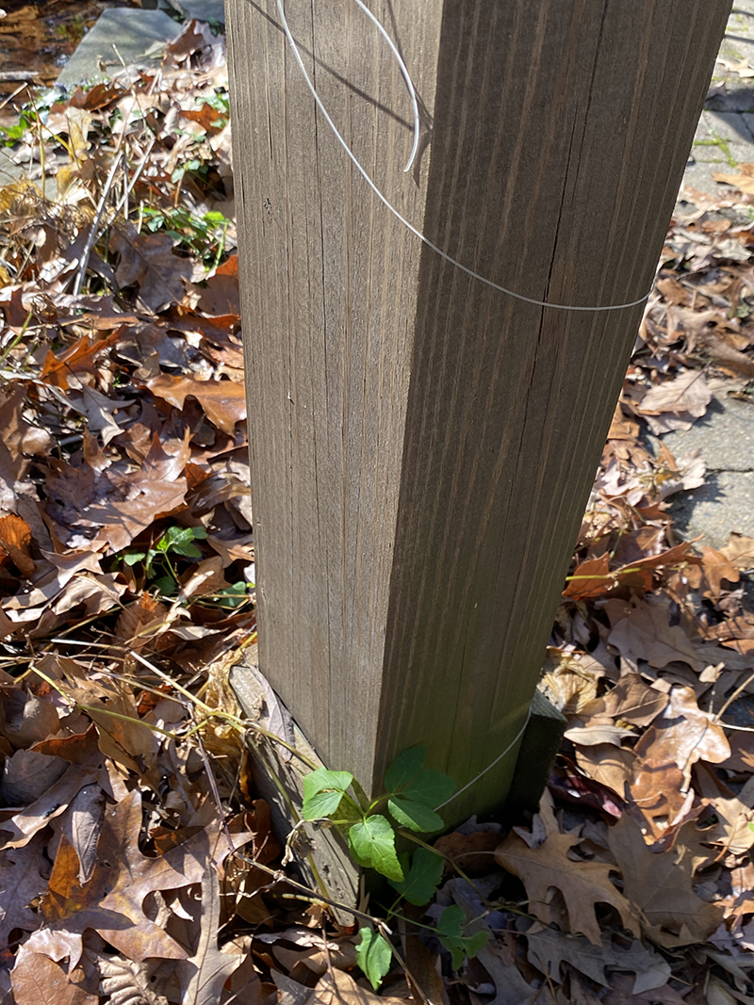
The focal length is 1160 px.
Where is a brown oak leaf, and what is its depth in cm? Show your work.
Position in the image: (122, 888)
Opposite edges: (29, 947), (219, 826)
Size in pixels = sqrt((219 - 29)^2 + (947 - 826)^2) = 225 px
Real size ≈ 12.1 cm
Depth = focal length * real size / size in pixels = 1160 * 12.1 / 225 = 62.4 cm
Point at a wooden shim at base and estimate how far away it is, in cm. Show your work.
Position in the image: (288, 790)
Opposite edges: (240, 659), (347, 923)
Size in pixels = sqrt((347 - 240)^2 + (923 - 659)^2) = 285 px
Real size ≈ 16.0 cm
Depth = focal length * real size / size in pixels = 1160 * 16.0 / 285 = 65.1 cm
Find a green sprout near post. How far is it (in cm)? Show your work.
Position in the image: (382, 851)
Opposite edges: (346, 770), (454, 968)
Size in pixels = sqrt((454 - 346)^2 + (968 - 770)^2) = 226 px
Real size ≈ 11.1 cm
Depth = focal length * real size / size in pixels = 1160 * 11.1 / 226 = 57.0 cm
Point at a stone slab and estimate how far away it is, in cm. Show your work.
Position in the image: (128, 42)
Opposite edges: (57, 78), (172, 18)
Size in pixels = sqrt((172 - 57)^2 + (78 - 18)^2) = 130 px
Real size ≈ 17.2 cm
Depth = focal length * real size / size in pixels = 1160 * 17.2 / 130 = 153.5 cm
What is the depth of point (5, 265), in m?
0.977
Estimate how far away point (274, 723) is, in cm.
65.2
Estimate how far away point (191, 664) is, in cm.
75.1
